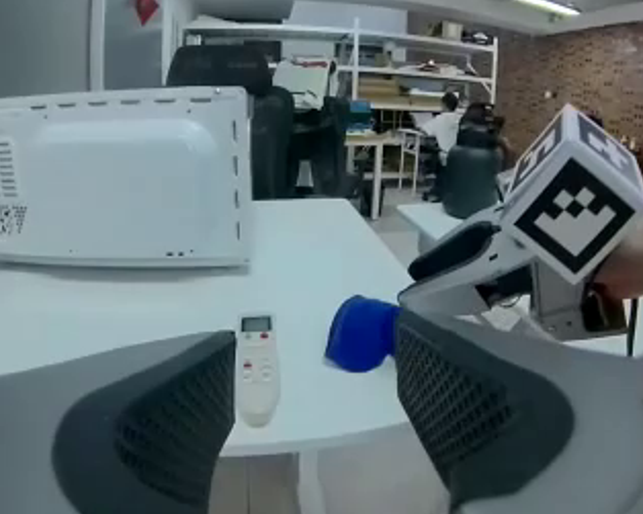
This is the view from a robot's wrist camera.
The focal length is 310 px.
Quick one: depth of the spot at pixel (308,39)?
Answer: About 309.1 cm.
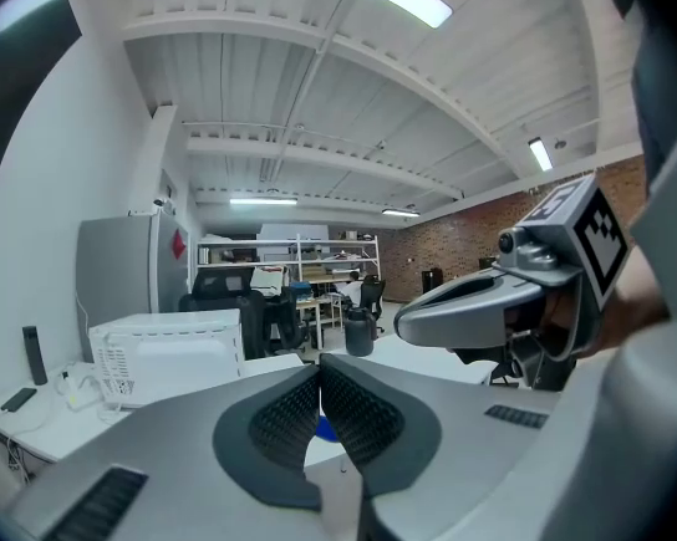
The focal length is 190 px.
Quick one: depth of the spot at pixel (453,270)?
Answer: About 451.3 cm.
